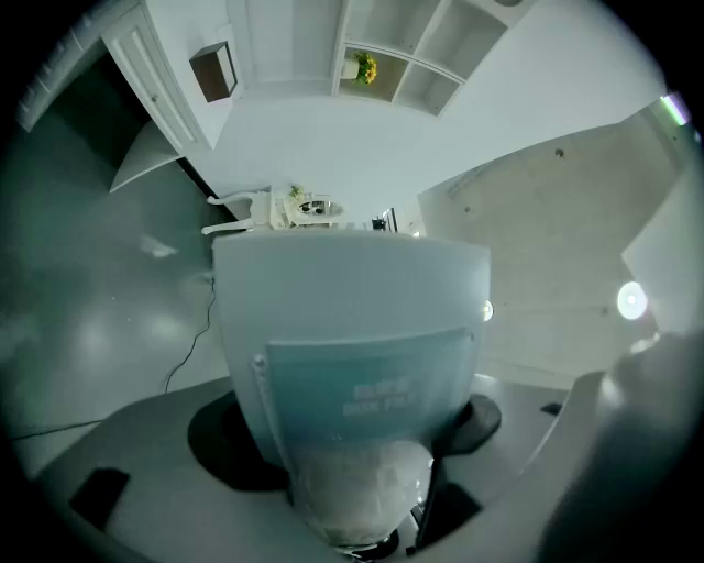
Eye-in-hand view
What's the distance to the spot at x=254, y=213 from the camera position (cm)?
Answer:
I'd say 143.5 cm.
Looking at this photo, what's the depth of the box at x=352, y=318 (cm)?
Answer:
Roughly 5.2 cm.
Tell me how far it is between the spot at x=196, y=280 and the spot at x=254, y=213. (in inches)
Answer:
I'd say 32.8 in.
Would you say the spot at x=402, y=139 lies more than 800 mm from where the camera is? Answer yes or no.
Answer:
yes
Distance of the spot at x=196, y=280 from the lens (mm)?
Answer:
About 1159 mm from the camera.
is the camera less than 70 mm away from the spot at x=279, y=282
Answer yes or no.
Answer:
yes
